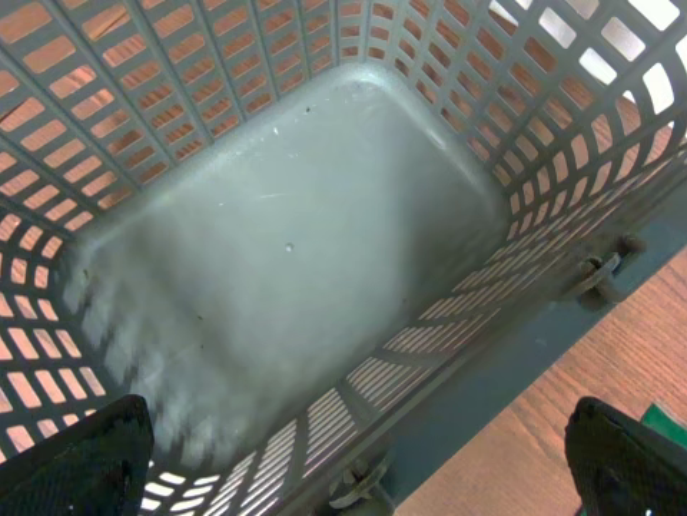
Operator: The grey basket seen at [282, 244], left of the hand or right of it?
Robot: left
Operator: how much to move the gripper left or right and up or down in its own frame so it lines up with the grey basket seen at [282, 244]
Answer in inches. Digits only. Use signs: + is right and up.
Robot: -2.4, -3.7
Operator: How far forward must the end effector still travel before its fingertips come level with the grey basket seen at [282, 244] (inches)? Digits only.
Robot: 11.6
